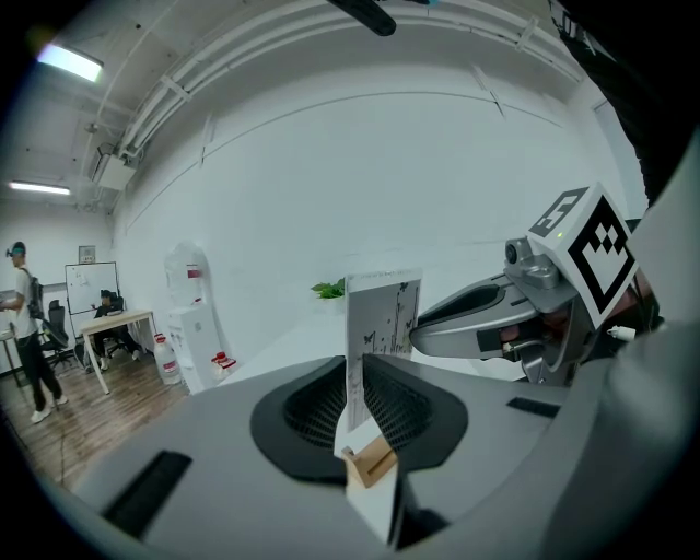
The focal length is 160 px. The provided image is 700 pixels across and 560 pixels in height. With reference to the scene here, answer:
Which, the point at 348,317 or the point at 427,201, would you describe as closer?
the point at 348,317

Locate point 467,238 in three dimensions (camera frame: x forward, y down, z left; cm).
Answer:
(77.6, -21.6, -62.5)

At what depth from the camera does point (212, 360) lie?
88.6cm

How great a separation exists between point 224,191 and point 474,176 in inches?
63.77

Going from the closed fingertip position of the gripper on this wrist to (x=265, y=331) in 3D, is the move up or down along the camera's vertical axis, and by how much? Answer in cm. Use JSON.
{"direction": "down", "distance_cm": 29.5}

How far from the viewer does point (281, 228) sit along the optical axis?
901 mm

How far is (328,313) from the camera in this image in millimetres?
832

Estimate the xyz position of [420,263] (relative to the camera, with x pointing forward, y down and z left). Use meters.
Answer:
(0.824, -0.082, -0.358)

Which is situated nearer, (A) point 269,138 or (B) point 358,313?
(B) point 358,313

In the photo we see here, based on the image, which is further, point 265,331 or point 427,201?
point 265,331

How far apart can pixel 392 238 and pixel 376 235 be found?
0.266ft

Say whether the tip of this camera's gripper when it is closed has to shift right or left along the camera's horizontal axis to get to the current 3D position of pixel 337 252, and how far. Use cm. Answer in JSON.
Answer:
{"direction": "left", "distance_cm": 8.5}

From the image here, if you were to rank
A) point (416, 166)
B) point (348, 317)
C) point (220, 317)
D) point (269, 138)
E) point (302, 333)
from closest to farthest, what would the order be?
1. point (348, 317)
2. point (302, 333)
3. point (416, 166)
4. point (269, 138)
5. point (220, 317)

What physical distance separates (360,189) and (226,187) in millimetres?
961

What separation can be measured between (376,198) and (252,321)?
3.539 ft

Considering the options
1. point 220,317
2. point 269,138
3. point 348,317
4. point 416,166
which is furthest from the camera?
point 220,317

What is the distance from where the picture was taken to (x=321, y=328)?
0.667 m

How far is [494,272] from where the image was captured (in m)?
0.769

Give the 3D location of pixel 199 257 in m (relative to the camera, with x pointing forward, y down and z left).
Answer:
(0.972, -0.158, 1.134)

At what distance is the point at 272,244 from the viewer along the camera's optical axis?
91.8 centimetres

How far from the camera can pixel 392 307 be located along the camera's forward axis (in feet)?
0.431

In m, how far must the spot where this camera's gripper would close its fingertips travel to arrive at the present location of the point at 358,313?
0.030

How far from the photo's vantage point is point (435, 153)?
0.740 meters

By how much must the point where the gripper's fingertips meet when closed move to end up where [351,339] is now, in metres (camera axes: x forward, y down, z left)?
(0.004, -0.010, 0.008)

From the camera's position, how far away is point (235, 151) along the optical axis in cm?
89.5

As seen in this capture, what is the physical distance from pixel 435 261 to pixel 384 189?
1.537ft

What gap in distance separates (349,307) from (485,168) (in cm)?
118.6
